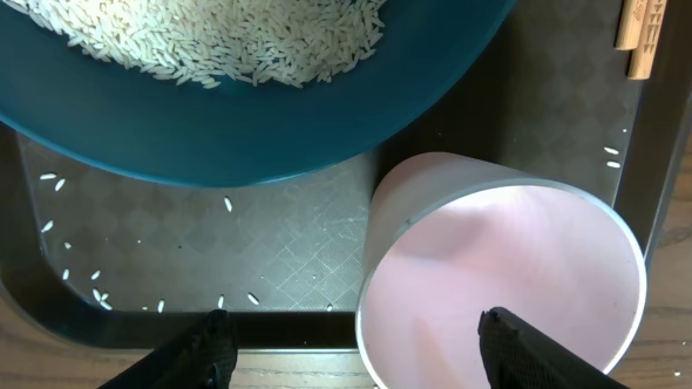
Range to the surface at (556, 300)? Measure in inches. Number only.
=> 4.9
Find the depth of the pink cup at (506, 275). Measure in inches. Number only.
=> 6.0
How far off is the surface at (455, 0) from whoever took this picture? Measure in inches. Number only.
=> 5.0
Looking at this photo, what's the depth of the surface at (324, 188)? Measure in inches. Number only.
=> 6.8
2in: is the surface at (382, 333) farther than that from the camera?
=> yep
